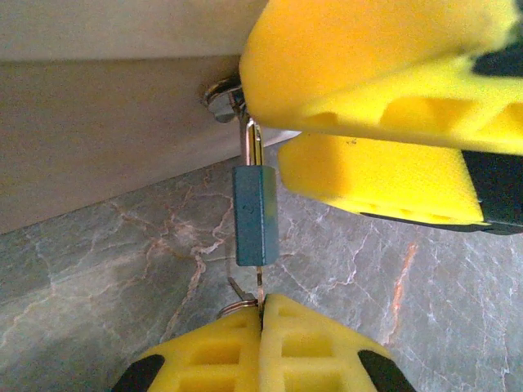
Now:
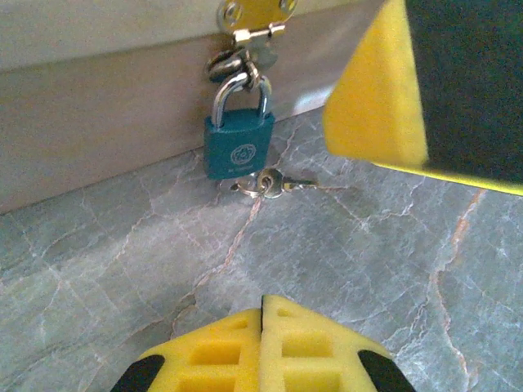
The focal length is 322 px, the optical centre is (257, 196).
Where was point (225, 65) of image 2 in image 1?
moved
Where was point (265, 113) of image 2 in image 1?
moved
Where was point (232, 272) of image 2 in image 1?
hidden
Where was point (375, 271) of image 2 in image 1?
hidden
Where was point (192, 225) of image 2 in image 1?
[110, 310]
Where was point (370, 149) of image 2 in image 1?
moved
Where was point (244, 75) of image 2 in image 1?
moved
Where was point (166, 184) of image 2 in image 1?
[75, 252]
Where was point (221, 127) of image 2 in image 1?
moved
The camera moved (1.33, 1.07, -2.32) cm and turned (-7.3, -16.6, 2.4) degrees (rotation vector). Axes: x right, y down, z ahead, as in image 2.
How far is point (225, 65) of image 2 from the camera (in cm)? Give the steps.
Same point in image 1: it moved, so can't triangulate
Estimated depth ≈ 9.1 cm
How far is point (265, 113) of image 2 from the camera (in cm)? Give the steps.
Same point in image 1: it moved, so can't triangulate
Estimated depth ≈ 11.1 cm
